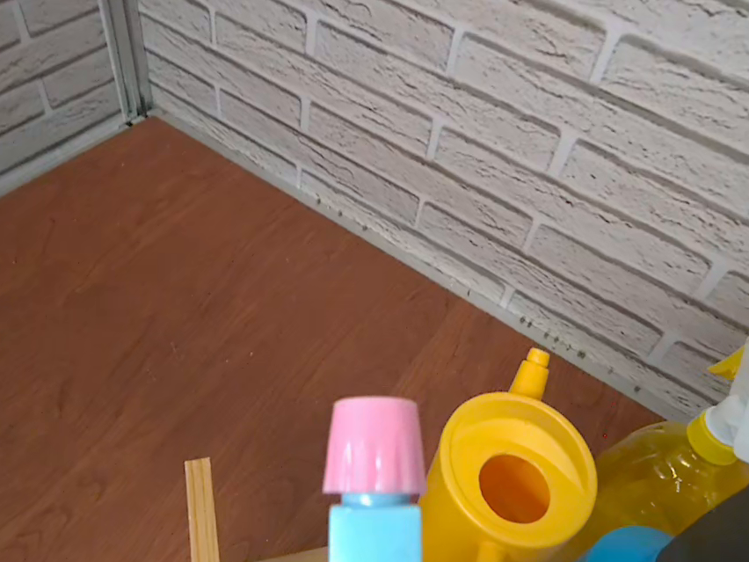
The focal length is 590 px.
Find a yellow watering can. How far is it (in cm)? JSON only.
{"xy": [512, 478], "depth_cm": 36.1}
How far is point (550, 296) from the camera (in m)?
0.688
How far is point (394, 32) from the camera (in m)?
0.607
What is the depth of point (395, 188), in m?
0.727
